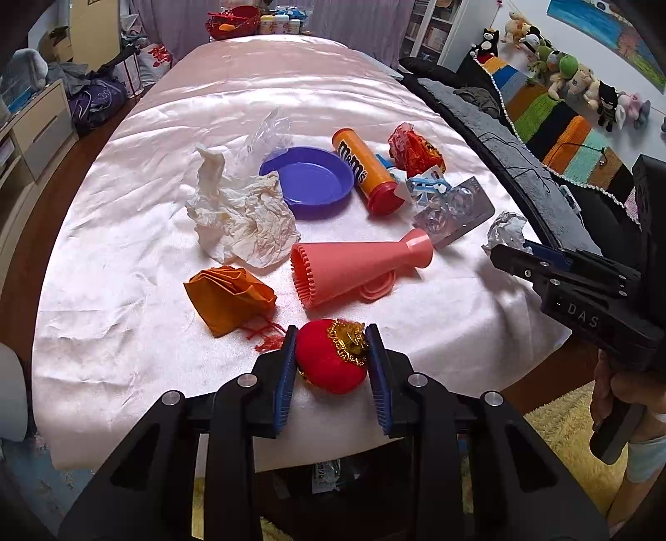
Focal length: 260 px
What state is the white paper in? Crumpled
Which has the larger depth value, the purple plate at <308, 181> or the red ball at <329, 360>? the purple plate
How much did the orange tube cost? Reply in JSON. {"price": null, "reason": "The cost can't be told from the photo."}
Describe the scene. A table with a shiny pale pink cover holds an assortment of items, including a dish, crumpled paper, wrappers and a coral-coloured cone-shaped object. Black gripper jaws are in the foreground, and a hand holds another black gripper on the right. Behind the table are a sofa with a striped blanket and a row of plush toys along the wall.
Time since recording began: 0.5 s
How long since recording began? It has been 0.5 s since recording began.
